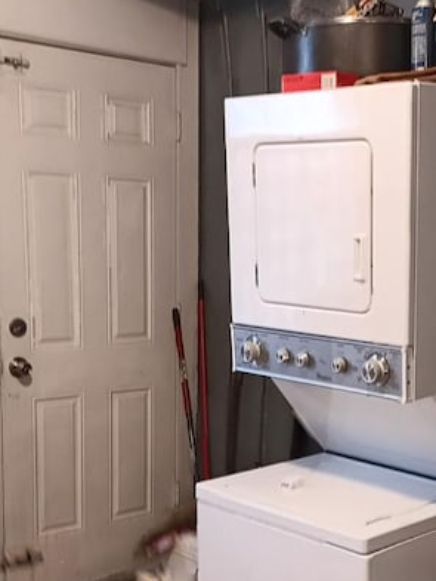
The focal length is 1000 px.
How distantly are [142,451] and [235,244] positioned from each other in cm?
162

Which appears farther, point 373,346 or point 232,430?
point 232,430

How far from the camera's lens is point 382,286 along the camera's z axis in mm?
2125

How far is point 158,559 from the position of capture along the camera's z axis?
3357 millimetres

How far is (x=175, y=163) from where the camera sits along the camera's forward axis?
3.89m

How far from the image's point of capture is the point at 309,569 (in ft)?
7.21

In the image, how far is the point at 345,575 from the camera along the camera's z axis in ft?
6.94

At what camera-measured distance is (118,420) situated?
3806mm

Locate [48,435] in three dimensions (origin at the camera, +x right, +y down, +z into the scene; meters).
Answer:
(-0.60, 0.52, 3.62)

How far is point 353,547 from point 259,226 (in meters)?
0.78

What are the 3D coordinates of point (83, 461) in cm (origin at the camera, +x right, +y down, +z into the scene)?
(-49, 63, 372)

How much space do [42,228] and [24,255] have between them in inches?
4.5

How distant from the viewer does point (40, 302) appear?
11.8 ft

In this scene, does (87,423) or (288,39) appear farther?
(87,423)

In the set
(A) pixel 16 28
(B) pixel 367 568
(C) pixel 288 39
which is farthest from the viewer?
(A) pixel 16 28

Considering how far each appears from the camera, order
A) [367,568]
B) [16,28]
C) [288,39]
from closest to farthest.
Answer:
[367,568] < [288,39] < [16,28]

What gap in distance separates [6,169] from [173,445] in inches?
48.7

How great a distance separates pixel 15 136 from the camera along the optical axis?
3503mm

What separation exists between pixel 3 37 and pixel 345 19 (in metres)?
1.50

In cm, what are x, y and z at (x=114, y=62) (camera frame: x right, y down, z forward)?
(-36, -80, 372)

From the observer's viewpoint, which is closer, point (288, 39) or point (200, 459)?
point (288, 39)

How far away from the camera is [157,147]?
3842 mm

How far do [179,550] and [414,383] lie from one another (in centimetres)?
125
